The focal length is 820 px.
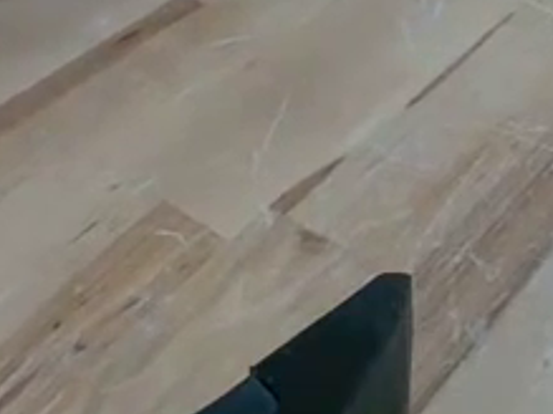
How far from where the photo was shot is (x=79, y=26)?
269 mm

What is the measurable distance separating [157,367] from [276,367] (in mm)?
103

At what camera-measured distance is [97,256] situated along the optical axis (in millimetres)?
202

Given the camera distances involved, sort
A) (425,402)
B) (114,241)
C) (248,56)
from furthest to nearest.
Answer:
(248,56) > (114,241) > (425,402)

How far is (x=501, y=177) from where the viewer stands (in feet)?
0.65

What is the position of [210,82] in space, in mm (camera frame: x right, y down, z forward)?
(-17, -36, 241)

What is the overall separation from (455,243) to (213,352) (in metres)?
0.06

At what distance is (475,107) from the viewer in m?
0.22

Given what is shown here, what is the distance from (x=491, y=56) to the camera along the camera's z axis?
0.23 metres

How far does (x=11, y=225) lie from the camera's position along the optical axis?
0.21 m

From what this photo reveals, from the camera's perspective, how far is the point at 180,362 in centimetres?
17.8

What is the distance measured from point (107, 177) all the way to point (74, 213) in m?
0.01

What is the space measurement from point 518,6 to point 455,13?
0.02 meters

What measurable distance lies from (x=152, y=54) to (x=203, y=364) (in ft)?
0.36

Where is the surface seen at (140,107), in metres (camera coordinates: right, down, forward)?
(-0.036, -0.028, 0.237)

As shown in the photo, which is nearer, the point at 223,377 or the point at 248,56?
the point at 223,377

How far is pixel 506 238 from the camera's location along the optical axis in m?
0.18

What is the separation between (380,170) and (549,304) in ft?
0.19

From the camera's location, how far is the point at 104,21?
0.881 ft

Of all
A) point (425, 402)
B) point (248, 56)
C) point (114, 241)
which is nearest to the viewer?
point (425, 402)

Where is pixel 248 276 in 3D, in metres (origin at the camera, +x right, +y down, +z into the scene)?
(-0.005, 0.015, 0.190)
